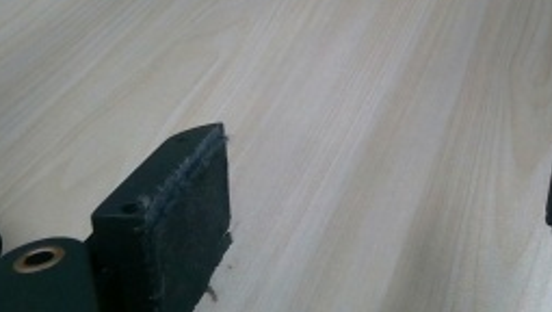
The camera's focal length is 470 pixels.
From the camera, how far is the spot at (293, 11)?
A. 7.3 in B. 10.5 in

B

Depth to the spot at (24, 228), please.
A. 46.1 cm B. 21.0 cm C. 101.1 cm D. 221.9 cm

B

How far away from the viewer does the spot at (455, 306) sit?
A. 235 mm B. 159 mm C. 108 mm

B

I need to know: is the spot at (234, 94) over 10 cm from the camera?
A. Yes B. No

A

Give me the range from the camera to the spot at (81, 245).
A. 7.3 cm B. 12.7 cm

A

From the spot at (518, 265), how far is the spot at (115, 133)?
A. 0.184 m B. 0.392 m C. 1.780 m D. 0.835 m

A

